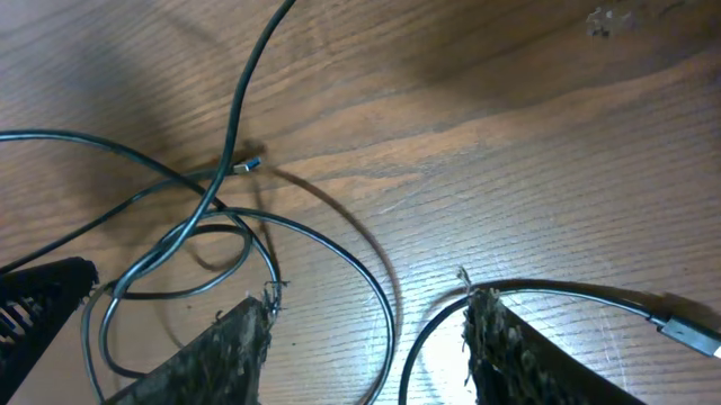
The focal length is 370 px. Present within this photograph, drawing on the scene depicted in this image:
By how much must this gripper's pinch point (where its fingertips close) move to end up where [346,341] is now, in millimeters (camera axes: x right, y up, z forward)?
(-7, -55, 138)

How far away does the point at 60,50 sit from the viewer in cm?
28.6

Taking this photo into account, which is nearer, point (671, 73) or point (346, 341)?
point (671, 73)

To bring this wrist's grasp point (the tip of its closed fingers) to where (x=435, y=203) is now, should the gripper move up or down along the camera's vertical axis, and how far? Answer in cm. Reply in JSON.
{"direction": "up", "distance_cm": 3.4}

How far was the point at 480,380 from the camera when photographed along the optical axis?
73 millimetres

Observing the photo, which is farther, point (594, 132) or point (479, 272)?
point (479, 272)

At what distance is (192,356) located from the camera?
6.8cm

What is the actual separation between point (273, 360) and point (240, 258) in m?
0.07

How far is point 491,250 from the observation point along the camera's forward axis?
19.8 centimetres

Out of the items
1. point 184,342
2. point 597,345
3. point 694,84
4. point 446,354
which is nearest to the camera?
point 694,84

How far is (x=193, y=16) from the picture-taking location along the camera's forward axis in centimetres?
24.3

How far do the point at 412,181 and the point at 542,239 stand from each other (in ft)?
0.24

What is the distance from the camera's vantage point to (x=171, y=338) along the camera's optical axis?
28.1 cm

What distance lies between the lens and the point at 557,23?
6.95 inches

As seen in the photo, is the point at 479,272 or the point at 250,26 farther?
the point at 250,26

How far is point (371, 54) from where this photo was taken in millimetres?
208

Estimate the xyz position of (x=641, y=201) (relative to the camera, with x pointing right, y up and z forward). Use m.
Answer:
(0.136, 0.000, 0.173)

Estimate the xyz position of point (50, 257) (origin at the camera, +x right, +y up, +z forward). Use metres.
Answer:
(-0.270, -0.049, 0.317)

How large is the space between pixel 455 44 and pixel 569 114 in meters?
0.07

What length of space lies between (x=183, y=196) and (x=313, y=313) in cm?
12.6

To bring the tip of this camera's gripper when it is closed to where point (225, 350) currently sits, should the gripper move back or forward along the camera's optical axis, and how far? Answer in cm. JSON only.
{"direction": "back", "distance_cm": 2.2}

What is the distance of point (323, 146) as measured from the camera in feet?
0.73

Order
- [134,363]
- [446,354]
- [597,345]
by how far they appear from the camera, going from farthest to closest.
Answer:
[134,363]
[446,354]
[597,345]

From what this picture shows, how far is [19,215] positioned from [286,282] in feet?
0.89

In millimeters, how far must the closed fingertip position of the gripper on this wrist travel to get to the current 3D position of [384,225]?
124

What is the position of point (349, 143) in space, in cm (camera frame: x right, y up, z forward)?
(-0.4, 3.4, 21.7)

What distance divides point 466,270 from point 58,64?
13.59 inches
